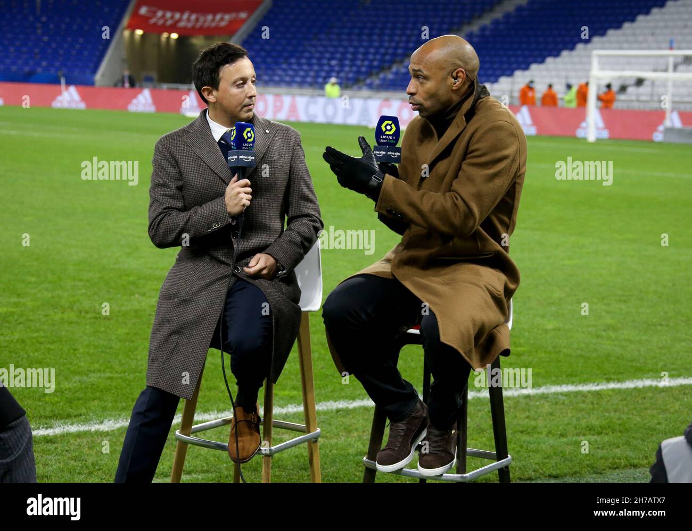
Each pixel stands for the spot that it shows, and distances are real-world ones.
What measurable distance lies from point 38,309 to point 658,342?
4.39 metres

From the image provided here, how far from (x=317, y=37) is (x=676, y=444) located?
144ft

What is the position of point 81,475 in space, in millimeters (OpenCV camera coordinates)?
(-1118, 890, 3986)

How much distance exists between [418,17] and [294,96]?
1312 centimetres

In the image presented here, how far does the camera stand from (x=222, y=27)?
152 feet

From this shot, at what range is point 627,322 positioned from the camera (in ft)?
23.0

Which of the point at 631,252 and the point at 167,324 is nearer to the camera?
the point at 167,324

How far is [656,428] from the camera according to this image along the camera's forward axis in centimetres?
475

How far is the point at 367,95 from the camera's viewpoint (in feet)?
125

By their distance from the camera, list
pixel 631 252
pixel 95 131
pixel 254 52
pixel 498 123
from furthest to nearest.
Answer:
pixel 254 52, pixel 95 131, pixel 631 252, pixel 498 123

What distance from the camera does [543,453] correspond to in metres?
4.42

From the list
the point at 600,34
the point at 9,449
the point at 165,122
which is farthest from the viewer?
the point at 600,34

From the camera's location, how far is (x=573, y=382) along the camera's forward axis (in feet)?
18.2

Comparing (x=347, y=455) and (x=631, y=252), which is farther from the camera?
(x=631, y=252)

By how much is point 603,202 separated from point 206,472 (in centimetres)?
1061

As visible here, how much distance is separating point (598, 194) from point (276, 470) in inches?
442

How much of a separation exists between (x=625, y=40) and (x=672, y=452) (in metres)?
36.3

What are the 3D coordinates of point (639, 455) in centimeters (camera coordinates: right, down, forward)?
(136, 88, 440)

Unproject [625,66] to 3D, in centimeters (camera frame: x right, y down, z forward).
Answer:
(1052, -752, 3559)

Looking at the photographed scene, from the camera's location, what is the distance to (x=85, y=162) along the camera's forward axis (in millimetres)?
15727

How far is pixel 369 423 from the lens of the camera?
16.0ft

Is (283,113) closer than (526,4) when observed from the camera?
Yes
